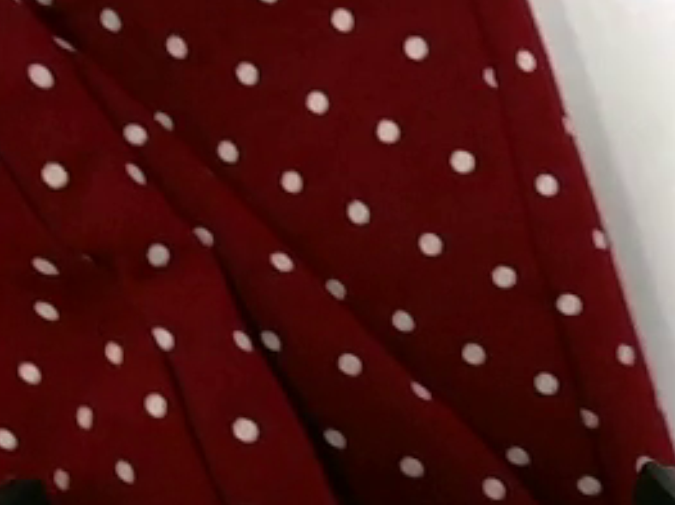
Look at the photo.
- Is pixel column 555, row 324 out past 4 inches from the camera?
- Yes
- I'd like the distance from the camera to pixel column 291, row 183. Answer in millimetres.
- 162 millimetres
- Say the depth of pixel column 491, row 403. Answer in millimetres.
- 160 millimetres
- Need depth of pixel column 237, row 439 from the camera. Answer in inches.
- 6.0 inches
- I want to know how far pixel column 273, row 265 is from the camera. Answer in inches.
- 6.2 inches
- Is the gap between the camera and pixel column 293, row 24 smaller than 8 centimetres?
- No
